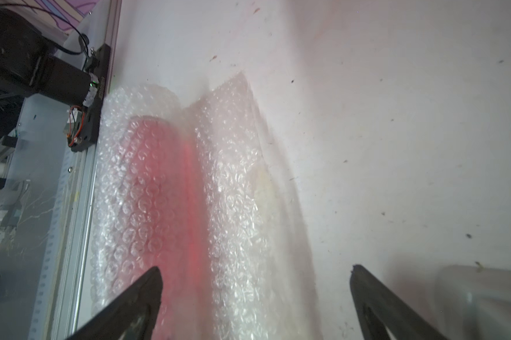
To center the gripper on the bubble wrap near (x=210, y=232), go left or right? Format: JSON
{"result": "left"}
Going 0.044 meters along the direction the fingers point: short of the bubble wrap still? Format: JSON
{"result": true}
